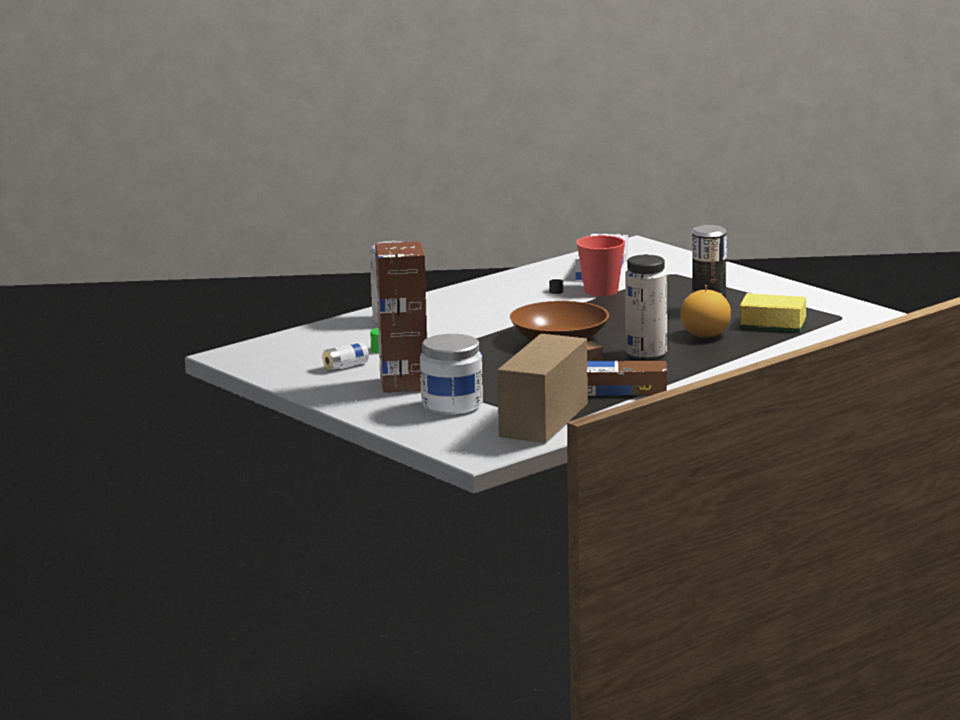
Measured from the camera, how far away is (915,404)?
150.21 inches

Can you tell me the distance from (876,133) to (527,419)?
13.678ft

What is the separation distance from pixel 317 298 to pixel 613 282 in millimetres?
3261

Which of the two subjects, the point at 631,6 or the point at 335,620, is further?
the point at 631,6

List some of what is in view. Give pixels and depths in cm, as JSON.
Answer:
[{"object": "bowl", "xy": [559, 319], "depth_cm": 416.6}, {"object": "jar", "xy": [451, 374], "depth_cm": 379.1}]

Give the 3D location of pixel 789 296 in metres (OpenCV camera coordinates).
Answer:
(0.471, -0.097, 4.164)

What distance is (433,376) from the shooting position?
3799 millimetres

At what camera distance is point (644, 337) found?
13.135ft

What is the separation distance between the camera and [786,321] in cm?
412.2

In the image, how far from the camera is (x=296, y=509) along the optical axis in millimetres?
6040

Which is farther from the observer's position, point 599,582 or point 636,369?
point 636,369

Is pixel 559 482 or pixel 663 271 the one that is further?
pixel 559 482

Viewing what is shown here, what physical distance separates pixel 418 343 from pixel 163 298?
12.267 feet

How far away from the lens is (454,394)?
3.800 metres

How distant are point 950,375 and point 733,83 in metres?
3.837

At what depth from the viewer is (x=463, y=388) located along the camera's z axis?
3.801m

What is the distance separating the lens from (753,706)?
3.741 metres

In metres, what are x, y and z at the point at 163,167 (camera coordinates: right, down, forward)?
(-0.880, -0.535, 7.604)
